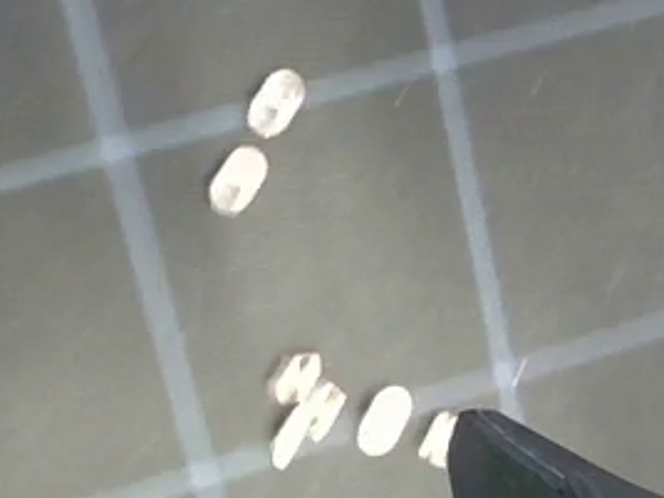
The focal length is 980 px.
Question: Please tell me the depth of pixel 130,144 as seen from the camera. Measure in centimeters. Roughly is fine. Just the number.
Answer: 29

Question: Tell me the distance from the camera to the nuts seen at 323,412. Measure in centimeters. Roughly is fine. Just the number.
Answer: 32

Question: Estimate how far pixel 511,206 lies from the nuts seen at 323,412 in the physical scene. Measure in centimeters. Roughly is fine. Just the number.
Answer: 9

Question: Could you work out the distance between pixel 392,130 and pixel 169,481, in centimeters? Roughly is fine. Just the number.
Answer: 13

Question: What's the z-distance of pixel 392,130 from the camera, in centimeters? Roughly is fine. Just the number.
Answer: 32

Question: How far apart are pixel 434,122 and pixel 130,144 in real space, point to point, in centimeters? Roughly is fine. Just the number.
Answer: 10

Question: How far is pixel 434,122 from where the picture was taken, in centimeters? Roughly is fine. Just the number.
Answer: 33

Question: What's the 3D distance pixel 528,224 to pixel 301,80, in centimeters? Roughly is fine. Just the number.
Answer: 9

